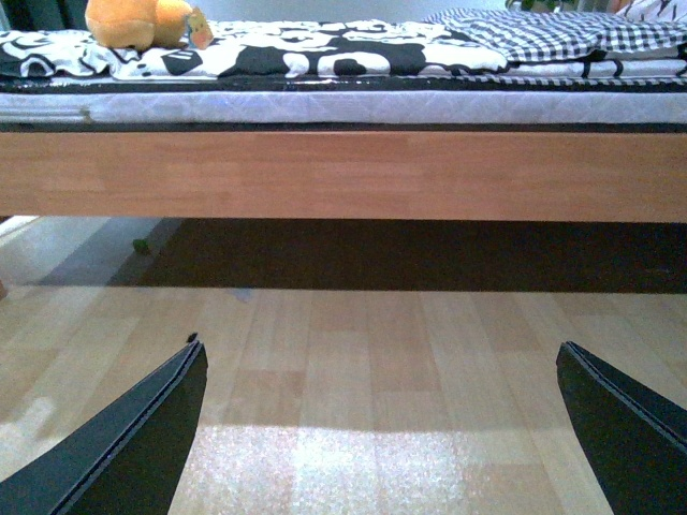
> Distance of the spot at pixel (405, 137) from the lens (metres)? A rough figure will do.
about 0.74 metres
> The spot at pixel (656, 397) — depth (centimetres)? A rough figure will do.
about 8 centimetres
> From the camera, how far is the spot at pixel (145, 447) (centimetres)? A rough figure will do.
about 7 centimetres
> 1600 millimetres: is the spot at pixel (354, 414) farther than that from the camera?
no
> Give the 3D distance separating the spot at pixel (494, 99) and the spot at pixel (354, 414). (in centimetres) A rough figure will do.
about 60 centimetres
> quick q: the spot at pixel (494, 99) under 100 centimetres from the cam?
yes
